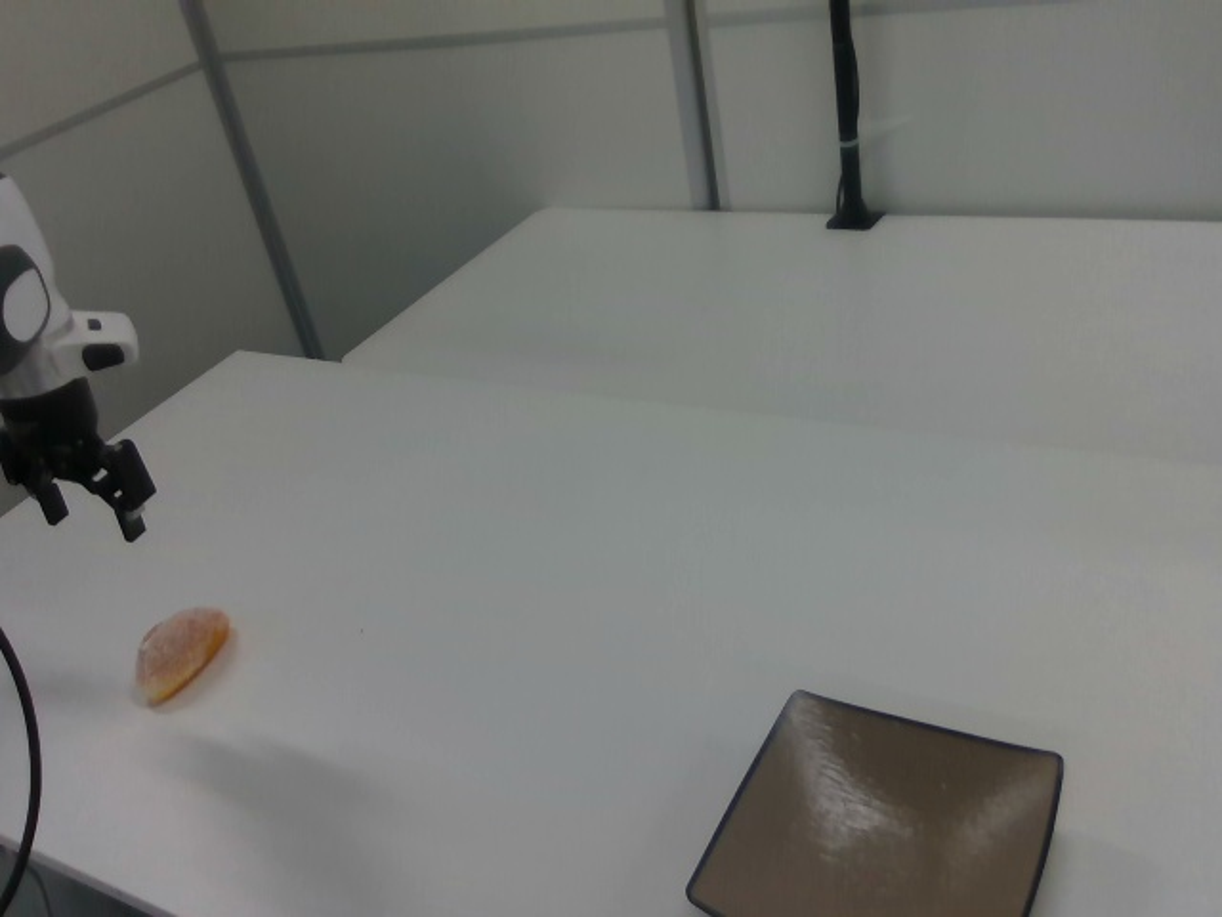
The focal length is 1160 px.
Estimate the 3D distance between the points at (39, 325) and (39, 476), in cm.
21.4
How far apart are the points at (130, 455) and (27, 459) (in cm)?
13.7
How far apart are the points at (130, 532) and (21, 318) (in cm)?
26.4
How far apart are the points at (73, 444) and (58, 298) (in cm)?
13.2
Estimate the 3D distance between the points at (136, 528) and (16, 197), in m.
0.315
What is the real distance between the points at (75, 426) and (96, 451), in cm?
3.1
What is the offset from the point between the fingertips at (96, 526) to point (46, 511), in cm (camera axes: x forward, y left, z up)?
-0.4, 4.5, 1.5
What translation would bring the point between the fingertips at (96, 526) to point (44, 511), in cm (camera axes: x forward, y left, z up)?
-0.3, 4.8, 1.5
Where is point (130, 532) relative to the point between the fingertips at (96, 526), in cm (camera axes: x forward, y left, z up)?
-2.6, -4.4, -0.4
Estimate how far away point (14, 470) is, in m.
1.082
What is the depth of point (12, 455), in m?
1.073
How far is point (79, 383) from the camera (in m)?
1.013
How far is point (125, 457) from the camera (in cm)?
103.2
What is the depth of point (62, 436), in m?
1.010
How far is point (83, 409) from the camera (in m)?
1.019
